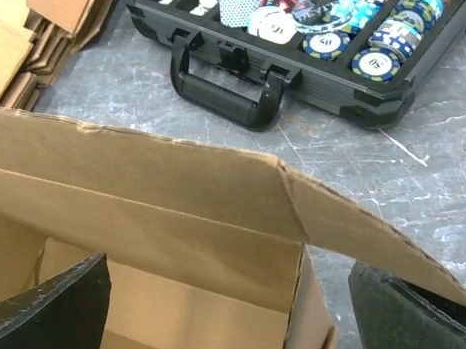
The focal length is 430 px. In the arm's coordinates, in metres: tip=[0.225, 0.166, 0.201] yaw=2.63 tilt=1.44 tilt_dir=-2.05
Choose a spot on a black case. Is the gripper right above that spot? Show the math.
Black case: at (369, 102)
Spot straight below the gripper: (229, 261)
Error right in the picture ≈ 0.089 m
Error up in the picture ≈ 0.203 m
Picture right, in the arm's axes = (cos(yaw), sin(yaw)) = (cos(2.63), sin(2.63)) = (-0.872, 0.490)
Picture up, in the arm's axes = (-sin(yaw), cos(yaw)) = (-0.490, -0.872)
Move = error right × picture right + error up × picture up = 0.089 × (-0.872, 0.490) + 0.203 × (-0.490, -0.872) = (-0.177, -0.133) m
Target = tip + move = (0.225, 0.166) + (-0.177, -0.133) = (0.048, 0.033) m
Length of the move = √((-0.177)² + (-0.133)²) = 0.221 m
Lined up (within 0.02 m)? 0.221 ≥ 0.02, so no
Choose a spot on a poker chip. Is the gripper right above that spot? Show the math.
Poker chip: at (375, 64)
Spot straight below the gripper: (229, 261)
Error right in the picture ≈ 0.099 m
Error up in the picture ≈ 0.242 m
Picture right, in the arm's axes = (cos(yaw), sin(yaw)) = (cos(2.63), sin(2.63)) = (-0.872, 0.490)
Picture up, in the arm's axes = (-sin(yaw), cos(yaw)) = (-0.490, -0.872)
Move = error right × picture right + error up × picture up = 0.099 × (-0.872, 0.490) + 0.242 × (-0.490, -0.872) = (-0.205, -0.163) m
Target = tip + move = (0.225, 0.166) + (-0.205, -0.163) = (0.020, 0.003) m
Length of the move = √((-0.205)² + (-0.163)²) = 0.262 m
Lined up (within 0.02 m)? 0.262 ≥ 0.02, so no
